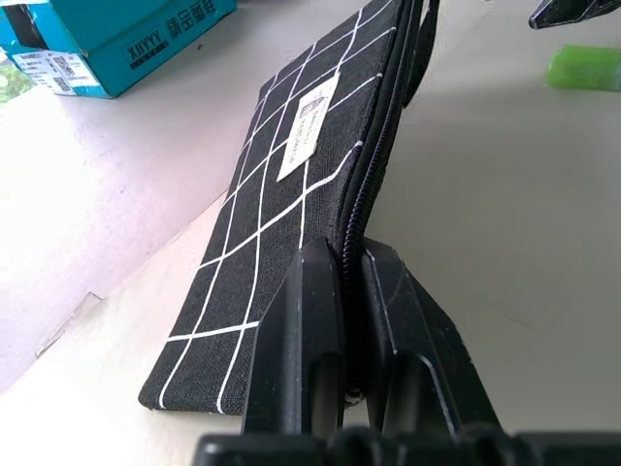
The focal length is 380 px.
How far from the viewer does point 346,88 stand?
14.9cm

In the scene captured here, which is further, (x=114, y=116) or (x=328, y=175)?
(x=114, y=116)

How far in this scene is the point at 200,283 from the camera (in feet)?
0.609

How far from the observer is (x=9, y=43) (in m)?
0.361

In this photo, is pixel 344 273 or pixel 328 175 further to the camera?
pixel 328 175

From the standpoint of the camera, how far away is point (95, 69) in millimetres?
341

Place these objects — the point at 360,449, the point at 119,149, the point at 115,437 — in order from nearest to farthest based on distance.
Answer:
1. the point at 360,449
2. the point at 115,437
3. the point at 119,149

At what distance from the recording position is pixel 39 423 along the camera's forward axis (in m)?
0.163

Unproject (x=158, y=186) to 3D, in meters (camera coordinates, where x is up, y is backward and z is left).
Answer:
(0.032, -0.259, 0.103)

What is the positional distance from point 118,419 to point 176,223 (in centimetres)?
11.2

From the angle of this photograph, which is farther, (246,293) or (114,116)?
(114,116)

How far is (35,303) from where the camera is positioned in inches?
8.30

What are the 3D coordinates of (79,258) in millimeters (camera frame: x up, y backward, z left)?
(-15, -228, 139)

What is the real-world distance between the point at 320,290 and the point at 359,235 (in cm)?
2.0

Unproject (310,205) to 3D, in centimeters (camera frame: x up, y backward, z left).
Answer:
(1.0, -12.8, 0.0)

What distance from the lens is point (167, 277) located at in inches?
8.05

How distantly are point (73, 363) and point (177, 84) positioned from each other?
0.269 meters

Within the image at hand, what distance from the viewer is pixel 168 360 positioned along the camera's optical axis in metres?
0.164

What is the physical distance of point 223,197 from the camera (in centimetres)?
23.5

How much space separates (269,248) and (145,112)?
10.10 inches

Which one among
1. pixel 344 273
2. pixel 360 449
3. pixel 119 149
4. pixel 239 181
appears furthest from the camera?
pixel 119 149

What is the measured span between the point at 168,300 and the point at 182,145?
5.45 inches

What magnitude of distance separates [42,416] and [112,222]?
0.119 m
